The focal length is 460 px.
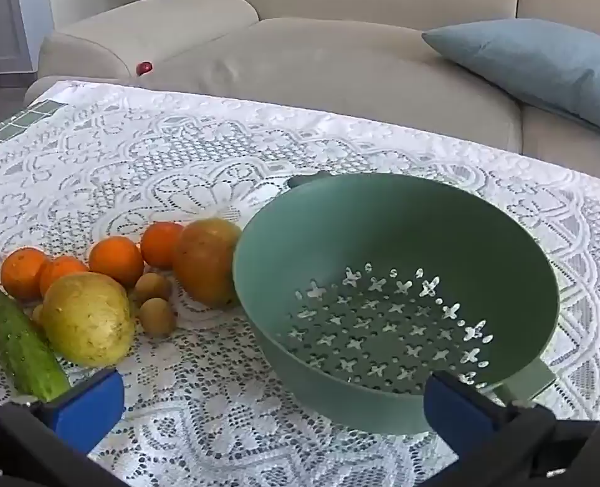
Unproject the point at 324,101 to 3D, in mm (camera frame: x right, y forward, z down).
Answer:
(38, 686, -214)

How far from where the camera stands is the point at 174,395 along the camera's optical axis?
28.4 cm

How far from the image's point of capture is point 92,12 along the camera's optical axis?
2.412 meters

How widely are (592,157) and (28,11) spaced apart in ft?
8.279

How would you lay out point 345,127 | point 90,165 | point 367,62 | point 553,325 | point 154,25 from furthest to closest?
1. point 154,25
2. point 367,62
3. point 345,127
4. point 90,165
5. point 553,325

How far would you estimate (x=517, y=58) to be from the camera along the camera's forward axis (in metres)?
0.686

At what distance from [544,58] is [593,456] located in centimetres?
76.7

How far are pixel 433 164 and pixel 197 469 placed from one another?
0.423 m

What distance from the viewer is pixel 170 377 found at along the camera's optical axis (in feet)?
0.969

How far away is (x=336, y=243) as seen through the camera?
35.3cm

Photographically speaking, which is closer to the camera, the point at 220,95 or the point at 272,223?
the point at 272,223

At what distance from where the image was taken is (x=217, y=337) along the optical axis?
1.078 ft

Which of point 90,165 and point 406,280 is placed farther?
point 90,165

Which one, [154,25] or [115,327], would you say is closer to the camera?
[115,327]

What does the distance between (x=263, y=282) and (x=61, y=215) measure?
27.6 cm

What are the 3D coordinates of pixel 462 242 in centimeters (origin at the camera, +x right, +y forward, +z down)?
(12.0, 33.2, -0.1)

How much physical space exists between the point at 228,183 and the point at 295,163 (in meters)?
0.084

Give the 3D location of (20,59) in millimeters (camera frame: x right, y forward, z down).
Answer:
(-1512, 2085, -1032)

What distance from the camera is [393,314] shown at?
342mm

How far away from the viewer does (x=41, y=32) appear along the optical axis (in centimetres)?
205.1

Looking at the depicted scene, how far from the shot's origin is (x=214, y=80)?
0.780 meters

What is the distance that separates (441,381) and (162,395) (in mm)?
223

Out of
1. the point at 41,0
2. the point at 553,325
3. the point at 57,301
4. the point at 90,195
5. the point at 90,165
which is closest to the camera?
the point at 553,325
